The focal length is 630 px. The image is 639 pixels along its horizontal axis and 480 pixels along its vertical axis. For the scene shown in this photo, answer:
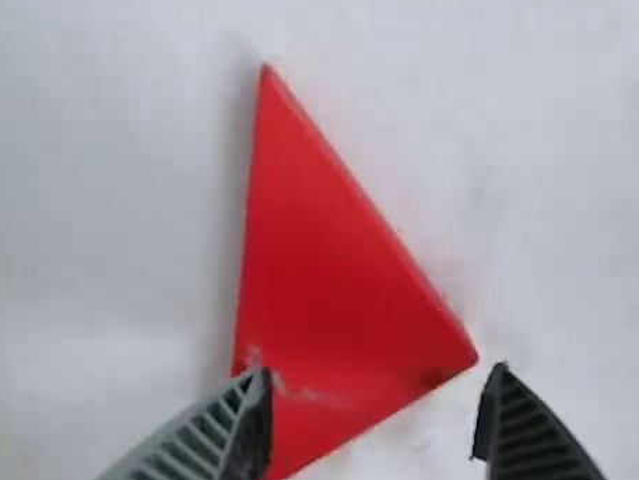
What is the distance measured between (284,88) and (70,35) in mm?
40

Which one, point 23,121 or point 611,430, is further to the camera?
point 611,430

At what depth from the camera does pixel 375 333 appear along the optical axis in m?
0.128

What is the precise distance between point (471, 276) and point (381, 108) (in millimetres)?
42

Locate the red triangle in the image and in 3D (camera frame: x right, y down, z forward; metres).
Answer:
(329, 293), at (0.002, 0.011, 0.125)

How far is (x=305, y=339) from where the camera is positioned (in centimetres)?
12.9

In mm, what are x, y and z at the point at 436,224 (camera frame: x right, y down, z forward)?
(24, -3, 132)

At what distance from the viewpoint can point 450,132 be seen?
0.125 m

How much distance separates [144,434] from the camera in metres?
0.153

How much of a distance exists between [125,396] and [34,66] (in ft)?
0.249

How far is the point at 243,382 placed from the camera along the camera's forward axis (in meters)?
0.119

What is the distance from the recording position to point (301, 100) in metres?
0.122

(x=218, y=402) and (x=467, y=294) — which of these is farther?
(x=467, y=294)

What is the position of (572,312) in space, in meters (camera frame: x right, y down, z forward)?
(0.056, 0.016, 0.142)

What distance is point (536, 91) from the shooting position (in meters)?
0.122

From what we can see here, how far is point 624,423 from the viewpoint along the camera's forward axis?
154 millimetres

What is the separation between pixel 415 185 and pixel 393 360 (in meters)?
0.036
